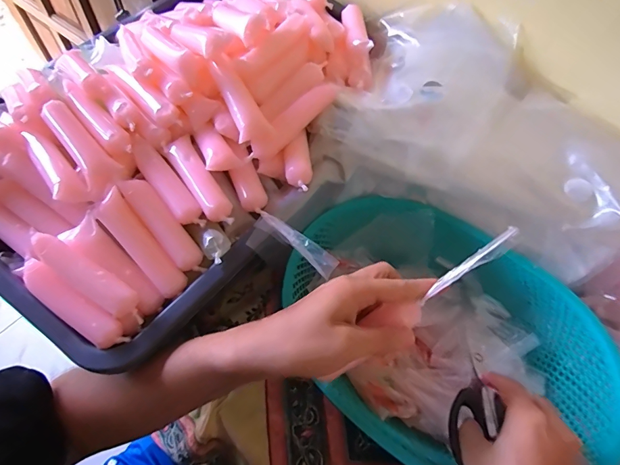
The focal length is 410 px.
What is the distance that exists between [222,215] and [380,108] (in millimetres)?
203

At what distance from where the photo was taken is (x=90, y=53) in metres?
0.468

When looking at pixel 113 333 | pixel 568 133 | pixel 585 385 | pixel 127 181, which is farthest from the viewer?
pixel 568 133

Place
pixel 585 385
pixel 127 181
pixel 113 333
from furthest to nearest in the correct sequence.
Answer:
1. pixel 585 385
2. pixel 127 181
3. pixel 113 333

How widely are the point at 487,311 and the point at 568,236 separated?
0.108m

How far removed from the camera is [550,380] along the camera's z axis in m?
0.423

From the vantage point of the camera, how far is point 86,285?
0.320 m

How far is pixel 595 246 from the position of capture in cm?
43.2

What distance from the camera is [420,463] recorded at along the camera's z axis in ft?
1.141

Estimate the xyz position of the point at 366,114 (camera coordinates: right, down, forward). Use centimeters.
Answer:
(5.7, -12.1, 42.3)

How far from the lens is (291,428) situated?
42.5 cm

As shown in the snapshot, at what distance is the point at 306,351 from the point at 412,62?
0.340 metres

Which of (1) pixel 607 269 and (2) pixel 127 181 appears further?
(1) pixel 607 269

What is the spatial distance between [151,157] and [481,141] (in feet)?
1.095

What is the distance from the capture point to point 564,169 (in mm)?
431

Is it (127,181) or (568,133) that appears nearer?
(127,181)

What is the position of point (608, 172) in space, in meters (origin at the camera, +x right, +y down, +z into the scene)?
(0.295, -0.060, 0.435)

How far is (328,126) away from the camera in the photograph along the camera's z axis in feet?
1.365

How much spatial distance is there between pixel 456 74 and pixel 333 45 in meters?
0.138

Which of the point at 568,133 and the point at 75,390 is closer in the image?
the point at 75,390

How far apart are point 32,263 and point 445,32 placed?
0.471 metres

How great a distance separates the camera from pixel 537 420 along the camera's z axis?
296mm

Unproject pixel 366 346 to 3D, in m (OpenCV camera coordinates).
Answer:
(0.038, 0.078, 0.284)
